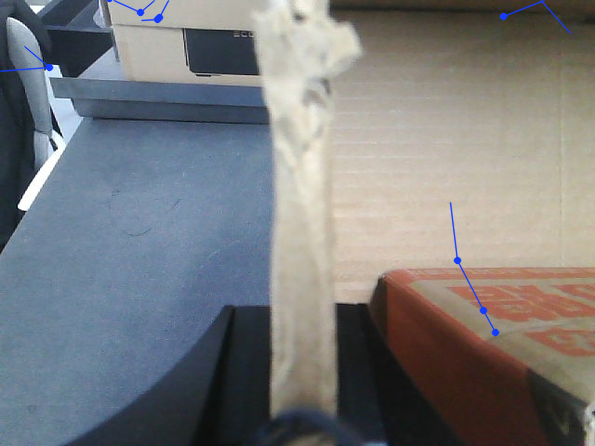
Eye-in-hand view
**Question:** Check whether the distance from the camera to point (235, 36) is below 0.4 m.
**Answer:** no

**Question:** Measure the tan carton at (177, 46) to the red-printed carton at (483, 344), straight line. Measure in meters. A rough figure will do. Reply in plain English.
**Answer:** Straight-line distance, the tan carton at (177, 46) to the red-printed carton at (483, 344): 0.73 m.

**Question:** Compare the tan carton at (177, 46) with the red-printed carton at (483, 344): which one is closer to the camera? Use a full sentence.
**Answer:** In the comparison between the tan carton at (177, 46) and the red-printed carton at (483, 344), the closer to the camera is the red-printed carton.

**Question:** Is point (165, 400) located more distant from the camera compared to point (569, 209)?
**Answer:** no

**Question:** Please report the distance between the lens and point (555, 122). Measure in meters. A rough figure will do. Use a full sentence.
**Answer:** Measured from the camera, point (555, 122) is 0.27 m away.

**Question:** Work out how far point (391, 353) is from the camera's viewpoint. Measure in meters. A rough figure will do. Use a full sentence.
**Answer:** Point (391, 353) has a depth from the camera of 0.09 m.

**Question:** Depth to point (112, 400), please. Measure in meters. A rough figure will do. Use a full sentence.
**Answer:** Point (112, 400) appears at a camera distance of 0.47 m.

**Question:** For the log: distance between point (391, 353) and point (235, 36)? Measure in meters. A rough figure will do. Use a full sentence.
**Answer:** A straight line from point (391, 353) to point (235, 36) would be 0.75 m long.

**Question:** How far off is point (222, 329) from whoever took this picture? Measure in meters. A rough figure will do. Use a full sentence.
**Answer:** From where the picture was taken, point (222, 329) is about 0.10 m away.

